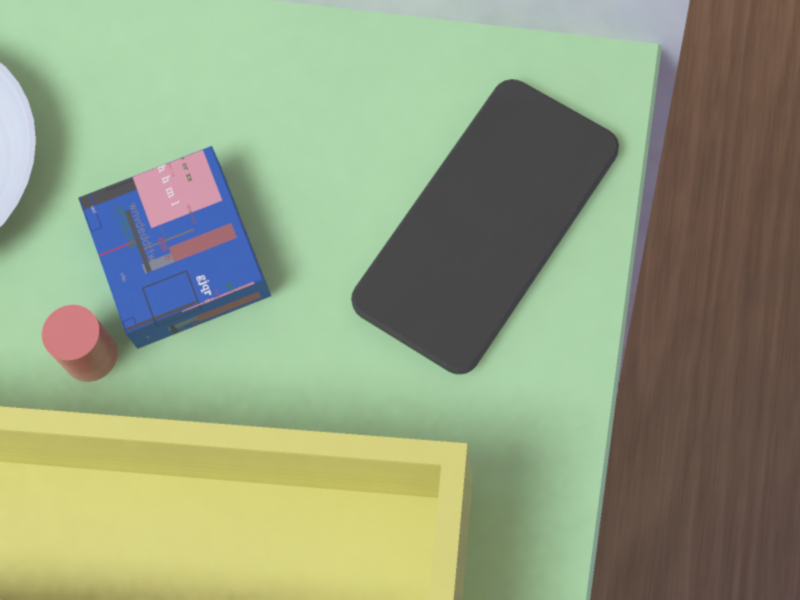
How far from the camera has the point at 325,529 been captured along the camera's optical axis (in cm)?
79.7

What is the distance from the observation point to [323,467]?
29.87 inches

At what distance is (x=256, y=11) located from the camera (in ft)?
2.938

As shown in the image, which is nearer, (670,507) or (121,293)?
(121,293)

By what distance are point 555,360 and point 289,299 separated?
0.139 m

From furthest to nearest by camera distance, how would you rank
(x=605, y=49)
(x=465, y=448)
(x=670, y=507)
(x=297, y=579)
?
(x=670, y=507)
(x=605, y=49)
(x=297, y=579)
(x=465, y=448)

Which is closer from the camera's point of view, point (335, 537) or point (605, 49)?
point (335, 537)

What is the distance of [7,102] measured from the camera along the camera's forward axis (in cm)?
87.0

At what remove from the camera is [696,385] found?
1504 millimetres

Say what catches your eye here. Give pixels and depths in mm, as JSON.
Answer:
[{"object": "box", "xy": [173, 247], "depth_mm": 825}]

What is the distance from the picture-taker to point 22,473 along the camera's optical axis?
81.8cm

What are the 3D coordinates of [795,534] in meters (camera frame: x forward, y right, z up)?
(1.453, 0.349, -0.207)

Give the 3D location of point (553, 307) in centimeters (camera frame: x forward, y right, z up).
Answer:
(82.8, 7.7, -0.4)

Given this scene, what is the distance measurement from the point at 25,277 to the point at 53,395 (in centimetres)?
6.7

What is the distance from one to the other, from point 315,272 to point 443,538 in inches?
7.20

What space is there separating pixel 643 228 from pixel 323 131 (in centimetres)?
32.7

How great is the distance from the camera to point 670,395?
150.2 cm

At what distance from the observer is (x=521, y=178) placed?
843 mm
